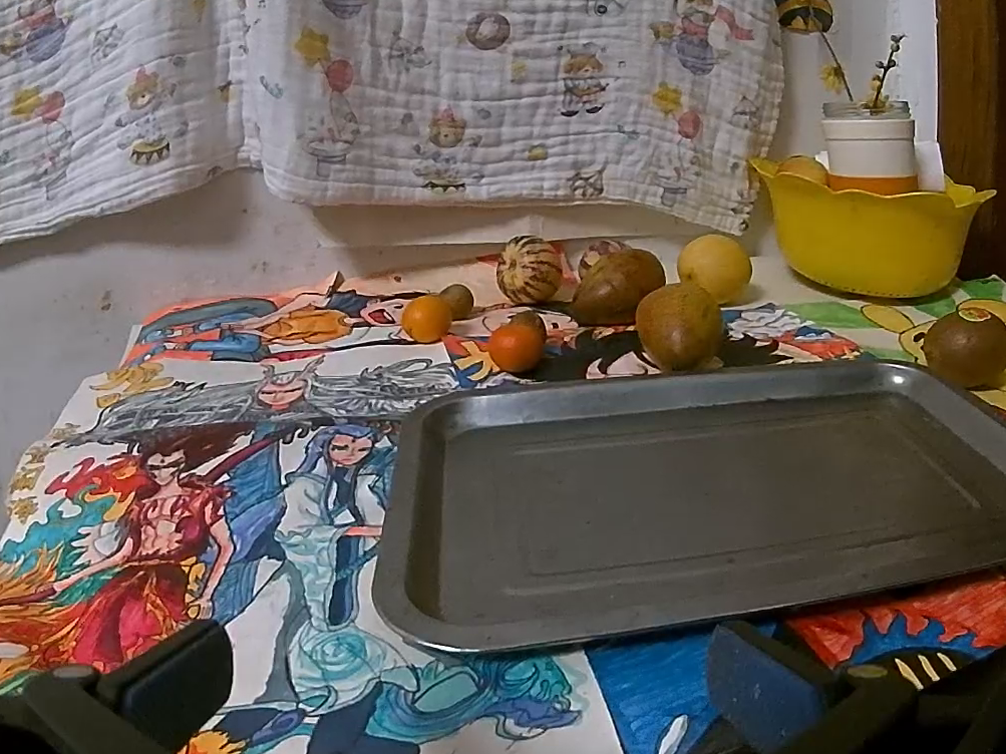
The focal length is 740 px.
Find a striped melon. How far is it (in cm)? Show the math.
Position in the image: (527, 267)
Edge pixels: (495, 269), (569, 269)
Size in pixels = 569 - 495 = 74 px
Real size: about 5.7 cm
Depth = focal length * real size / size in pixels = 740 * 5.7 / 74 = 57.0 cm
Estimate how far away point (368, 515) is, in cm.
32.6
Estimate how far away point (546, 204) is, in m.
0.615
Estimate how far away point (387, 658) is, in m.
0.239
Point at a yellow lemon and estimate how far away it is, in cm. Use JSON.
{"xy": [715, 267], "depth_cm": 53.4}
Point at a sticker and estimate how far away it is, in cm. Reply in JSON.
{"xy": [973, 317], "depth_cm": 37.6}
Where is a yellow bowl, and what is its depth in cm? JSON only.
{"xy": [870, 237], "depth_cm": 50.1}
